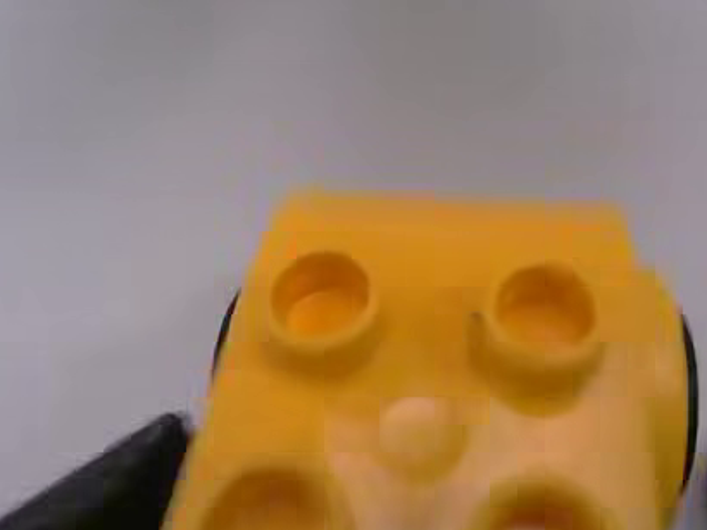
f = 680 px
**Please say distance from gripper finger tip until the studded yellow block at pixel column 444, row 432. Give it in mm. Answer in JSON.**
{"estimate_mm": 31}

